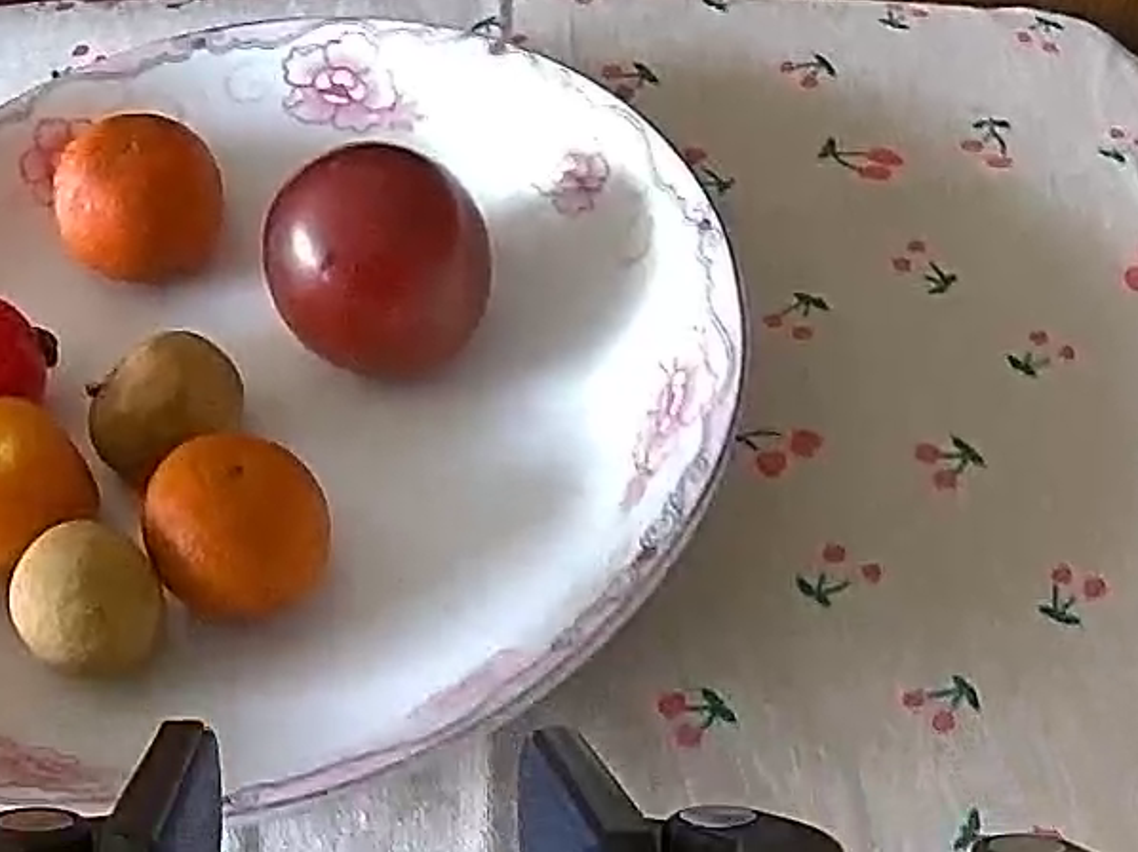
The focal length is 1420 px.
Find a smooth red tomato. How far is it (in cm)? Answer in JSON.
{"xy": [370, 248], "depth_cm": 24.5}
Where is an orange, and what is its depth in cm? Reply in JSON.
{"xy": [233, 514], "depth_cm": 22.5}
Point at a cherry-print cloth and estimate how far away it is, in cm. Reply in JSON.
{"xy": [1005, 565], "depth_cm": 22.4}
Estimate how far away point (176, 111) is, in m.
0.304
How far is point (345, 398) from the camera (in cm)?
26.6
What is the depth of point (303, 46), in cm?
29.9
